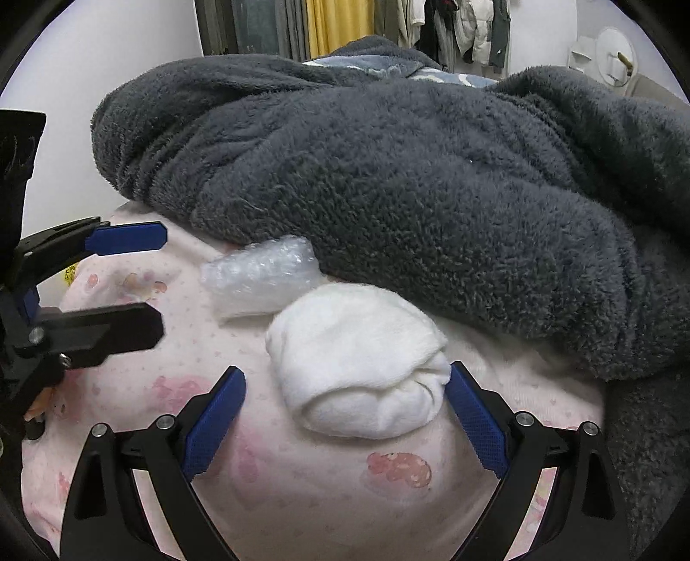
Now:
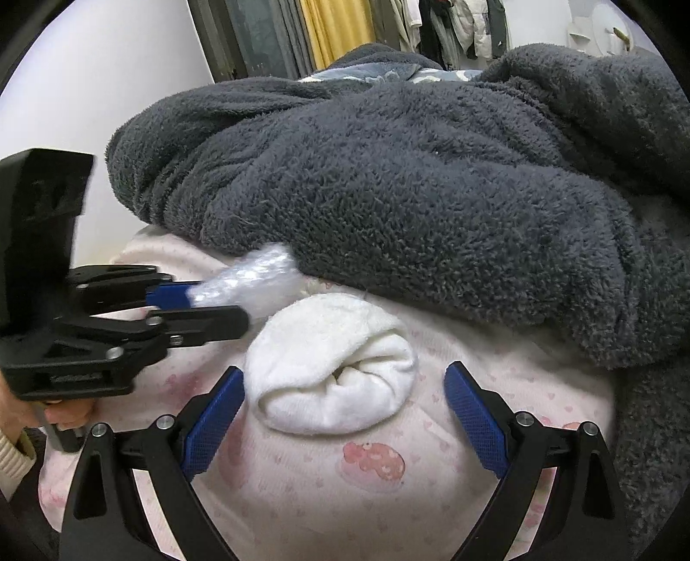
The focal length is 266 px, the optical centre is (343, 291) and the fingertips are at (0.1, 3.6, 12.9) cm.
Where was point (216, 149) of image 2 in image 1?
[217, 124]
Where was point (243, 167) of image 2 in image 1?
[248, 146]
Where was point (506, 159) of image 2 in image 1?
[528, 177]
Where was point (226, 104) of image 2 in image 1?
[232, 77]
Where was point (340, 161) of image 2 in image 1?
[376, 155]
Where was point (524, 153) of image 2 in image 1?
[541, 172]
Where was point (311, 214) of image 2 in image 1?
[337, 207]
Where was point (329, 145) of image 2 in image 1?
[363, 135]
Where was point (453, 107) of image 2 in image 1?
[482, 117]
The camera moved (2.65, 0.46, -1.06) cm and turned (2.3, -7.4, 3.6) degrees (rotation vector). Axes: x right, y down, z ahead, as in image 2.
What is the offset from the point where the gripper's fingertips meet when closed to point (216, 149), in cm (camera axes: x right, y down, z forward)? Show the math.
In image 1: (217, 124)
Lens distortion: too large to triangulate
Depth ≈ 19.5 cm
Right of the camera ≈ -11.5 cm
Down from the camera ≈ -12.7 cm
Offset = (right, down, depth) - fingertips = (-11.5, -12.7, 19.5) - (0.1, 3.6, 12.9) = (-11.6, -16.3, 6.6) cm
Is that point where the fingertips would close? no
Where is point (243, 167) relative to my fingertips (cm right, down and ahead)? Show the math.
In image 1: (248, 146)
Lens distortion: significant, but it mostly cancels in the depth
Without the rotation = (248, 146) rotated by (-2.3, 7.4, -3.6) degrees = (279, 169)
Disparity in x = 279 - 243 = 36 px
Pixels from centre = 279 - 343 = -64 px
Depth = (focal length * move right - pixels from centre * move ahead) / disparity = (266 * 2.65 - (-64) * (-1.06)) / 36 = (704.9 - 67.84) / 36 = 637.06 / 36 = 17.7 cm
Right of the camera ≈ -7.7 cm
Down from the camera ≈ -9.4 cm
Offset = (right, down, depth) - fingertips = (-7.7, -9.4, 17.7) - (0.1, 3.6, 12.9) = (-7.8, -13.0, 4.8) cm
Is that point where the fingertips would close? no
